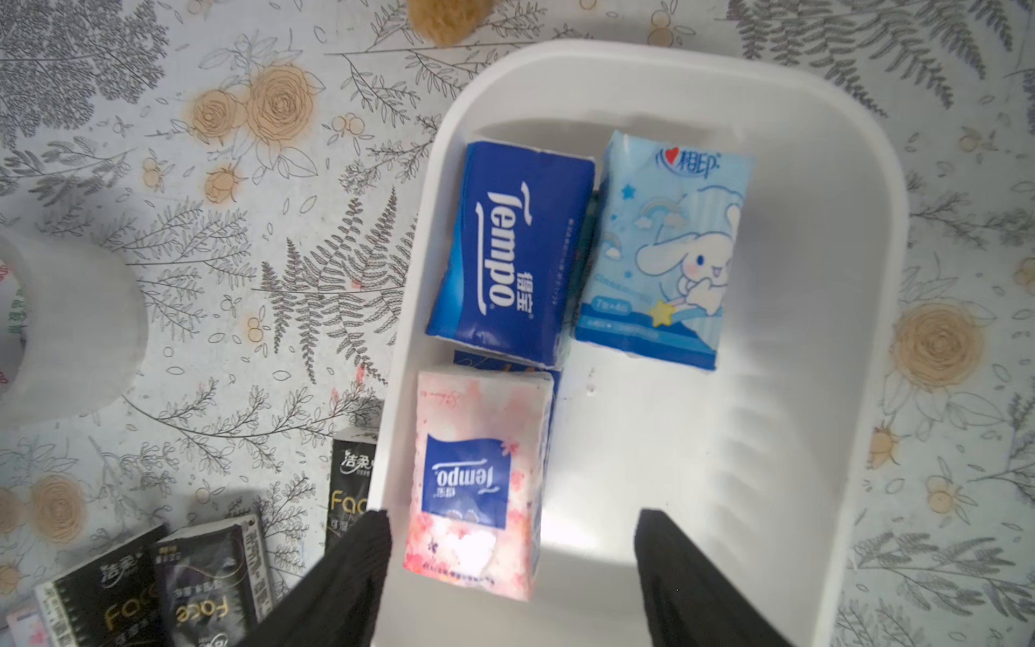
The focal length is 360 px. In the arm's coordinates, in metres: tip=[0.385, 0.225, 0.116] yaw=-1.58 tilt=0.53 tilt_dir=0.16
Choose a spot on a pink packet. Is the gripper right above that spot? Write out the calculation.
Pink packet: pixel (476, 481)
Going straight down, the gripper lands at: (523, 482)
Offset right in the picture ≈ -0.017 m
Offset up in the picture ≈ -0.001 m
Picture right, in the arm's axes = (cos(yaw), sin(yaw)) = (cos(-1.58), sin(-1.58)) = (-0.009, -1.000)
Picture up, in the arm's axes = (-sin(yaw), cos(yaw)) = (1.000, -0.009)
Move = offset right × picture right + offset up × picture up = -0.017 × (-0.009, -1.000) + (-0.001) × (1.000, -0.009) = (-0.001, 0.017) m
New position = tip + move = (0.385, 0.225) + (-0.001, 0.017) = (0.384, 0.242) m
Distance to move = √((-0.001)² + 0.017²) = 0.017 m
Lined up (within 0.02 m)? 0.017 < 0.02, so yes
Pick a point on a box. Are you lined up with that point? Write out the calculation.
Box: pixel (728, 448)
Going straight down, the gripper lands at: (523, 482)
Offset right in the picture ≈ 0.099 m
Offset up in the picture ≈ -0.001 m
Picture right, in the arm's axes = (cos(yaw), sin(yaw)) = (cos(-1.58), sin(-1.58)) = (-0.009, -1.000)
Picture up, in the arm's axes = (-sin(yaw), cos(yaw)) = (1.000, -0.009)
Move = offset right × picture right + offset up × picture up = 0.099 × (-0.009, -1.000) + (-0.001) × (1.000, -0.009) = (-0.002, -0.099) m
New position = tip + move = (0.385, 0.225) + (-0.002, -0.099) = (0.383, 0.126) m
Distance to move = √((-0.002)² + (-0.099)²) = 0.099 m
Lined up (within 0.02 m)? 0.099 ≥ 0.02, so no
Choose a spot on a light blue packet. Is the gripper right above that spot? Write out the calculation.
Light blue packet: pixel (666, 247)
Going straight down, the gripper lands at: (523, 482)
Offset right in the picture ≈ 0.049 m
Offset up in the picture ≈ 0.077 m
Picture right, in the arm's axes = (cos(yaw), sin(yaw)) = (cos(-1.58), sin(-1.58)) = (-0.009, -1.000)
Picture up, in the arm's axes = (-sin(yaw), cos(yaw)) = (1.000, -0.009)
Move = offset right × picture right + offset up × picture up = 0.049 × (-0.009, -1.000) + 0.077 × (1.000, -0.009) = (0.077, -0.050) m
New position = tip + move = (0.385, 0.225) + (0.077, -0.050) = (0.462, 0.175) m
Distance to move = √(0.077² + (-0.050)²) = 0.092 m
Lined up (within 0.02 m)? 0.092 ≥ 0.02, so no
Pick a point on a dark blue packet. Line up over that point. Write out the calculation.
Dark blue packet: pixel (512, 252)
Going straight down, the gripper lands at: (523, 482)
Offset right in the picture ≈ -0.005 m
Offset up in the picture ≈ 0.076 m
Picture right, in the arm's axes = (cos(yaw), sin(yaw)) = (cos(-1.58), sin(-1.58)) = (-0.009, -1.000)
Picture up, in the arm's axes = (-sin(yaw), cos(yaw)) = (1.000, -0.009)
Move = offset right × picture right + offset up × picture up = -0.005 × (-0.009, -1.000) + 0.076 × (1.000, -0.009) = (0.076, 0.004) m
New position = tip + move = (0.385, 0.225) + (0.076, 0.004) = (0.461, 0.229) m
Distance to move = √(0.076² + 0.004²) = 0.076 m
Lined up to begin with (within 0.02 m)? 0.076 ≥ 0.02, so no
